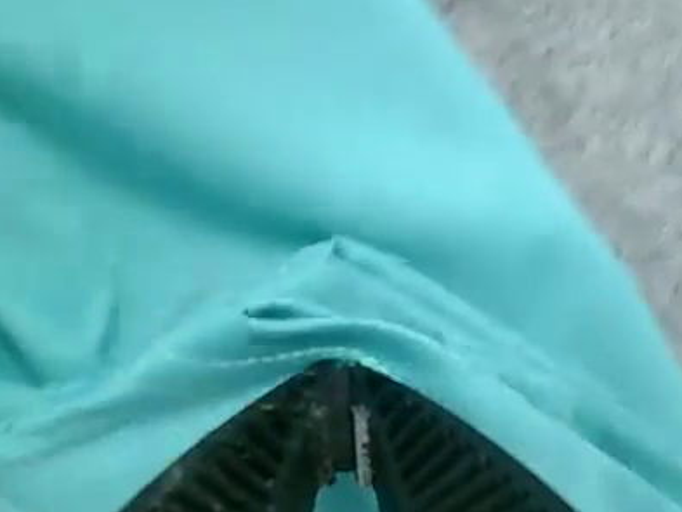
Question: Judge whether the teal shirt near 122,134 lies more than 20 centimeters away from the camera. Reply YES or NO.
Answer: NO

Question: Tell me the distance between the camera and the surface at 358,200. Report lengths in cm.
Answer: 13.9 centimeters

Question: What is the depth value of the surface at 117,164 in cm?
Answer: 13.5 centimeters

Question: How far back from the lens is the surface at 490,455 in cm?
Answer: 10.6 centimeters

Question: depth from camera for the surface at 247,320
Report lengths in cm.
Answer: 13.7 centimeters

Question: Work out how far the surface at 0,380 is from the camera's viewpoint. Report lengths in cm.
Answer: 13.4 centimeters

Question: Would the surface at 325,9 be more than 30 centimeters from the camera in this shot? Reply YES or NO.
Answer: NO

